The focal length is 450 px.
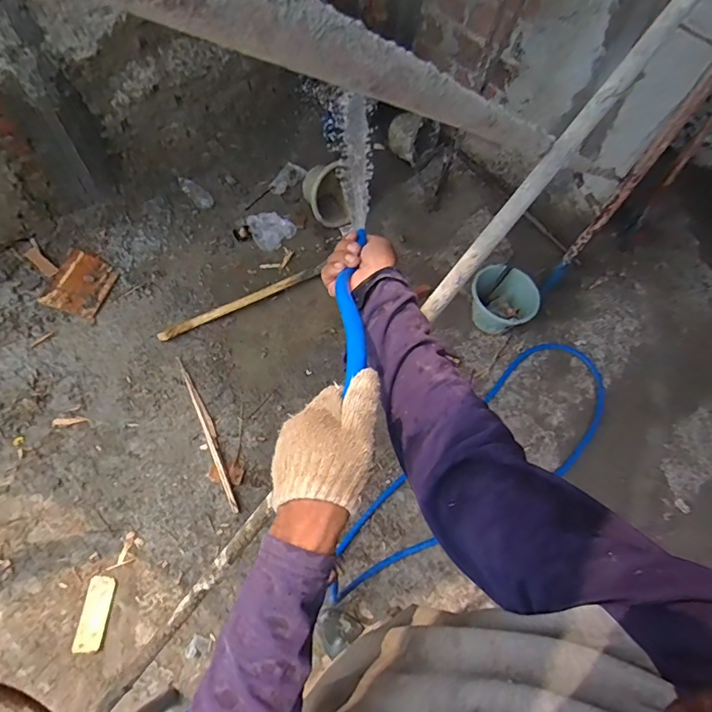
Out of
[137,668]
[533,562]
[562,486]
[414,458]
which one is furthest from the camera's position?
[137,668]

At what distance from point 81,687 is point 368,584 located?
0.779 metres

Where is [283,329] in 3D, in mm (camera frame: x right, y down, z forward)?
(-268, -96, 1669)

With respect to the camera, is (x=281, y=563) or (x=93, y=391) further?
(x=93, y=391)

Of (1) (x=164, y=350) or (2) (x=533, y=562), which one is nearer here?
(2) (x=533, y=562)

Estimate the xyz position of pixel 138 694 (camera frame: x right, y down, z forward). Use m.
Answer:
(-0.552, 0.858, 1.151)

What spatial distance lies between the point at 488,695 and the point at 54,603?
1.409 meters

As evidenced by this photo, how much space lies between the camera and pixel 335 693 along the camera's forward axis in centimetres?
41.9

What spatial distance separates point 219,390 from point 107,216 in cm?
91.5

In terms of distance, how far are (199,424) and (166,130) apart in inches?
48.58

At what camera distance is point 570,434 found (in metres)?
1.603

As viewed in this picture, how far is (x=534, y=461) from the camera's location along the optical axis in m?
1.547

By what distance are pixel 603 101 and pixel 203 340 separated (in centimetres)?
143.6

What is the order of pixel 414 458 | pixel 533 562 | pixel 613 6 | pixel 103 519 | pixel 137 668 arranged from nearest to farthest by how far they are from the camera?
1. pixel 533 562
2. pixel 414 458
3. pixel 137 668
4. pixel 103 519
5. pixel 613 6

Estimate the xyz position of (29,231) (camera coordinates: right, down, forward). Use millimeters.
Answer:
(-1222, -464, 1696)

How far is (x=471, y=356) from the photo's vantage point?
1693mm

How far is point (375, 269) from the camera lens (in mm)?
515

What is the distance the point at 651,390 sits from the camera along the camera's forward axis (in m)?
1.675

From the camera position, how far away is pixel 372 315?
0.500 m

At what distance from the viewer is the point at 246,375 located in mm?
1598

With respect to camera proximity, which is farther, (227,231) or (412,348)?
(227,231)

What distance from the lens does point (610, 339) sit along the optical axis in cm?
178.2

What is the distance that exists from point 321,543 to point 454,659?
0.475 feet
